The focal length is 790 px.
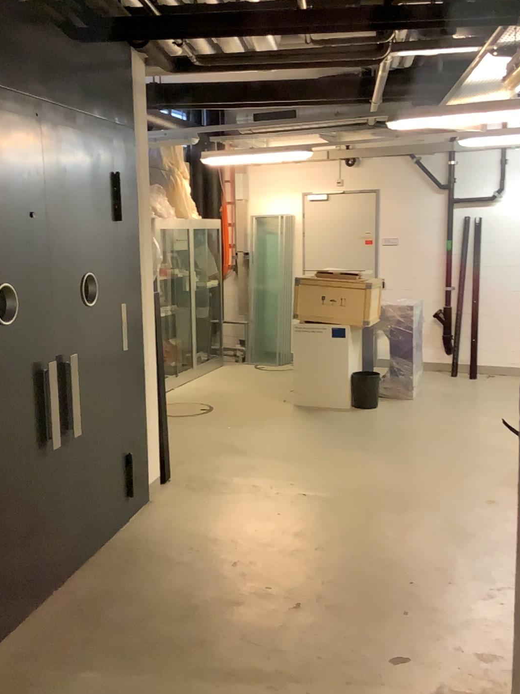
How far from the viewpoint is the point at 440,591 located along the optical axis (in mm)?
3998

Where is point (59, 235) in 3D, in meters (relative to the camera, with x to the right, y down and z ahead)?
(-1.06, -0.59, 4.14)

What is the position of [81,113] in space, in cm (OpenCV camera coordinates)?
(-52, -68, 231)

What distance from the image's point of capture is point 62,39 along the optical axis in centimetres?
225

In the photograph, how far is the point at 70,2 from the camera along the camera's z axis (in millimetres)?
2242

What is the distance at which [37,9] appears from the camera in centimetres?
224

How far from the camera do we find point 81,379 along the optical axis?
14.8 feet

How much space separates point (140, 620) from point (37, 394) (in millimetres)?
1212

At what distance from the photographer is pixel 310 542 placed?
469 cm

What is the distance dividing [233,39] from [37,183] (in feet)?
3.90

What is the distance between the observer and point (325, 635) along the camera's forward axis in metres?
3.63

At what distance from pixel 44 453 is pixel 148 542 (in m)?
1.05

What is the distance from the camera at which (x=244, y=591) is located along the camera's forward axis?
4091 mm

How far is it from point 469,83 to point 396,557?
2955 mm

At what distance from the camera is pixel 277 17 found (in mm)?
3484

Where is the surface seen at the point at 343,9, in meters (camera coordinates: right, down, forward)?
(0.37, -1.49, 3.47)
